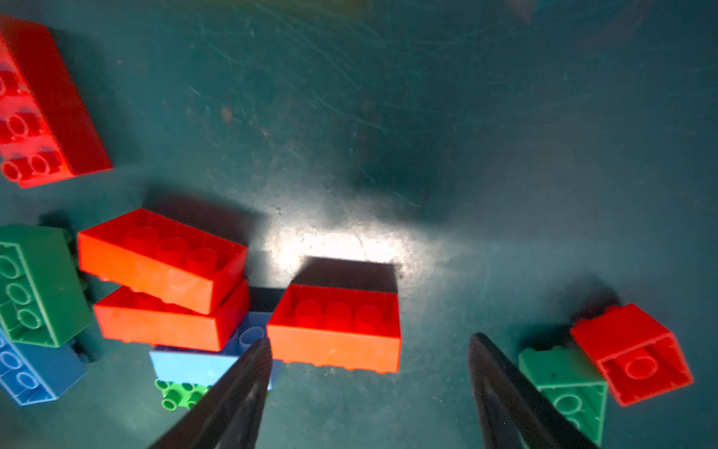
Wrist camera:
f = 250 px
[request] Along the viewing direction, how far away is the red brick located at (x=334, y=334), in centimetres?
[reply] 11.3
[request] Which has the larger depth value, the spot located at (x=466, y=116) or the point at (x=645, y=403)?
[reply] point at (x=645, y=403)
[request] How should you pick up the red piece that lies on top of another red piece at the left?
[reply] Grip its sides and lift gently.
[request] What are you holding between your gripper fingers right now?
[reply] Nothing, the gripper is open.
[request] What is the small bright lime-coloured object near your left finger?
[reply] It is a light green toy building brick, partly hidden under a blue one.
